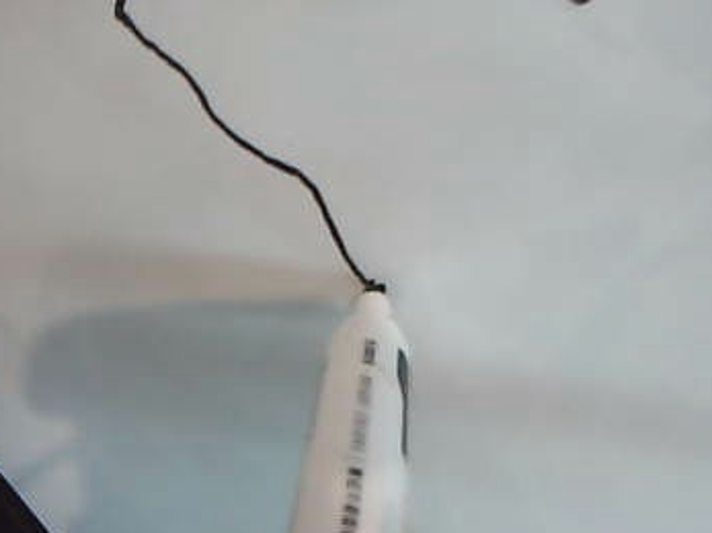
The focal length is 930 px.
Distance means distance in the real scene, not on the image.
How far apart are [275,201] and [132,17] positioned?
0.164 feet

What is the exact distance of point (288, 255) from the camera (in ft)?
0.649

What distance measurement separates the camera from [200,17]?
0.613 ft

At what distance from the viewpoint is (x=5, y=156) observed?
0.810 ft

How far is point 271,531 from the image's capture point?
9.37 inches

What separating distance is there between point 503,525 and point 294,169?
8.3 cm

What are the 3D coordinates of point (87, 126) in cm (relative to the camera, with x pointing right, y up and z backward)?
(-6.3, 3.3, -22.2)

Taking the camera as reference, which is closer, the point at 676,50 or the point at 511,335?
the point at 676,50

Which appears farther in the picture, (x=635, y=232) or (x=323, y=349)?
(x=323, y=349)

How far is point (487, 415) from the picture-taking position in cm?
18.1

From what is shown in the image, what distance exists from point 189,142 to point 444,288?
2.63 inches

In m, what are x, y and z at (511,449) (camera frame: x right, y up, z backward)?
(0.030, -0.035, -0.181)

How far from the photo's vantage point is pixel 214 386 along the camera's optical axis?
0.230 metres

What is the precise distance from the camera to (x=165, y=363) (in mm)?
239

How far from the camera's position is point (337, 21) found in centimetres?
16.7

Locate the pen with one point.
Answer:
[351,499]

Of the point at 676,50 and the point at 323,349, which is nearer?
the point at 676,50
